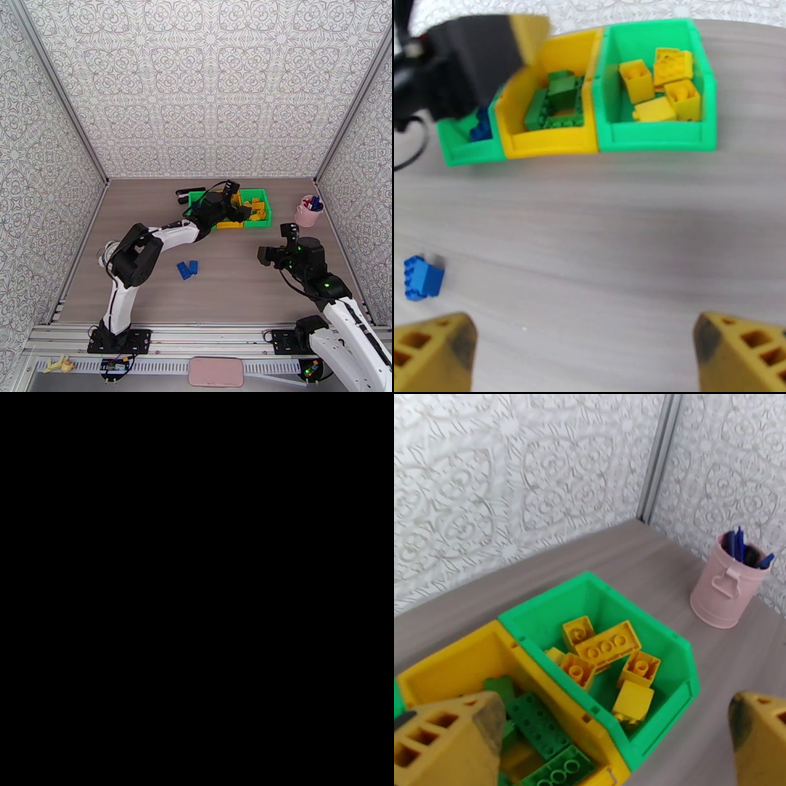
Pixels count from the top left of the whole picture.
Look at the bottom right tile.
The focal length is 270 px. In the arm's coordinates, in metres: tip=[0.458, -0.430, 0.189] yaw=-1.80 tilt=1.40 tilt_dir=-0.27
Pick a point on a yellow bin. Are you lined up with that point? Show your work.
Yellow bin: pixel (447, 663)
Spot straight below the gripper: (580, 777)
Offset right in the image ≈ -0.128 m
Offset up in the image ≈ 0.069 m
Image right, in the arm's axes = (cos(yaw), sin(yaw)) = (cos(-1.80), sin(-1.80)) = (-0.227, -0.974)
Image up, in the arm's axes = (-sin(yaw), cos(yaw)) = (0.974, -0.227)
Move = offset right × image right + offset up × image up = -0.128 × (-0.227, -0.974) + 0.069 × (0.974, -0.227) = (0.096, 0.109) m
Target = tip + move = (0.458, -0.430) + (0.096, 0.109) = (0.554, -0.321) m
Distance to move = √(0.096² + 0.109²) = 0.145 m
Lined up (within 0.02 m)? 0.145 ≥ 0.02, so no
